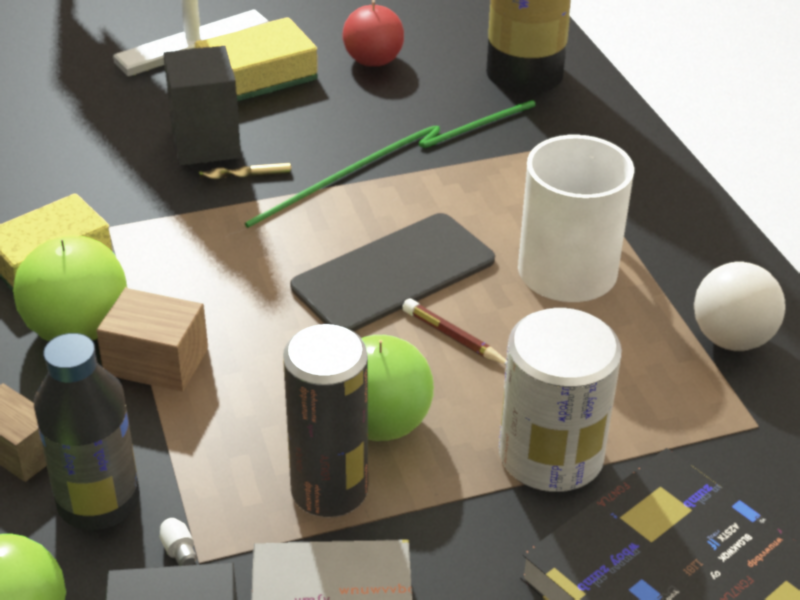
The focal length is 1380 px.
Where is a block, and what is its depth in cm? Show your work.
Pixel: (153, 339)
Edges: (99, 326), (206, 350)
Size in pixels = sqrt((206 - 99)^2 + (350 - 326)^2) = 110 px
True size: about 8.4 cm
Distance from the camera = focal length * true size / size in pixels = 1380 * 8.4 / 110 = 105.4 cm
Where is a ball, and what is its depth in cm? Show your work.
Pixel: (739, 306)
Edges: (708, 275), (770, 337)
Size in pixels = sqrt((770 - 708)^2 + (337 - 275)^2) = 88 px
True size: about 6.5 cm
Distance from the camera = focal length * true size / size in pixels = 1380 * 6.5 / 88 = 101.9 cm
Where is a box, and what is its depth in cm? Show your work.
Pixel: (202, 104)
Edges: (197, 48), (209, 161)
Size in pixels = sqrt((209 - 197)^2 + (161 - 48)^2) = 114 px
True size: about 9.9 cm
Distance from the camera = focal length * true size / size in pixels = 1380 * 9.9 / 114 = 119.8 cm
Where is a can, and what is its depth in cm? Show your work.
Pixel: (327, 419)
Edges: (287, 421), (367, 421)
Size in pixels = 367 - 287 = 80 px
True size: about 5.1 cm
Distance from the camera = focal length * true size / size in pixels = 1380 * 5.1 / 80 = 88.0 cm
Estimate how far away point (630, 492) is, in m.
0.923
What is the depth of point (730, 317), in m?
1.021
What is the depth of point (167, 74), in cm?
120.0
